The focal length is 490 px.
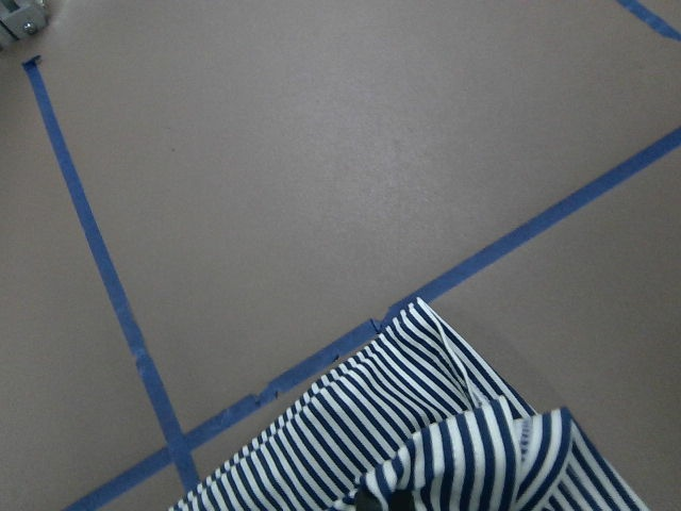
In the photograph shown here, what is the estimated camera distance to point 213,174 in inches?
13.35

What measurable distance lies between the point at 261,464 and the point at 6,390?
0.168 m

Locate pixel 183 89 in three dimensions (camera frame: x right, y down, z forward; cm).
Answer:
(-12.1, -12.5, 37.5)

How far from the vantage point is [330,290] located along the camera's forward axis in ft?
0.955

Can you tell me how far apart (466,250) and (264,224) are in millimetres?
127

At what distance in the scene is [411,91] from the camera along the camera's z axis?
0.342m

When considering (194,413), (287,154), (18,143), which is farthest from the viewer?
(18,143)

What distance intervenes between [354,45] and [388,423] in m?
0.268

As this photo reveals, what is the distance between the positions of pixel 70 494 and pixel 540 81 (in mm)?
377

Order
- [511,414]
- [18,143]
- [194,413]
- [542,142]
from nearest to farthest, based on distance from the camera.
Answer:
[511,414], [194,413], [542,142], [18,143]

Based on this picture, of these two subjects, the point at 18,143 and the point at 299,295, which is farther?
the point at 18,143

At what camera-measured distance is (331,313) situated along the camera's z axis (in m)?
0.285

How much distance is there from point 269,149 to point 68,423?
0.685ft

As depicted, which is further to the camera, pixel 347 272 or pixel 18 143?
pixel 18 143

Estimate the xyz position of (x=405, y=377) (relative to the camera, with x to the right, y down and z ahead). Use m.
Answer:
(0.034, 0.065, 0.260)

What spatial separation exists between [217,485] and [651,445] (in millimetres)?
215

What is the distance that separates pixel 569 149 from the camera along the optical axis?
0.305 meters

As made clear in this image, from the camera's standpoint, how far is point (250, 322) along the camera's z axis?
11.44 inches

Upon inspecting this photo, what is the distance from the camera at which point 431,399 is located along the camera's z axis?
25.3 centimetres

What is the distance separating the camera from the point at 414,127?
32.9 centimetres

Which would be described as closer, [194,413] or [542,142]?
[194,413]

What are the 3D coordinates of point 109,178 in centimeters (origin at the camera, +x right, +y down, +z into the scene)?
(-16.6, -5.4, 35.0)

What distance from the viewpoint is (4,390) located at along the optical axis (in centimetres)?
29.6
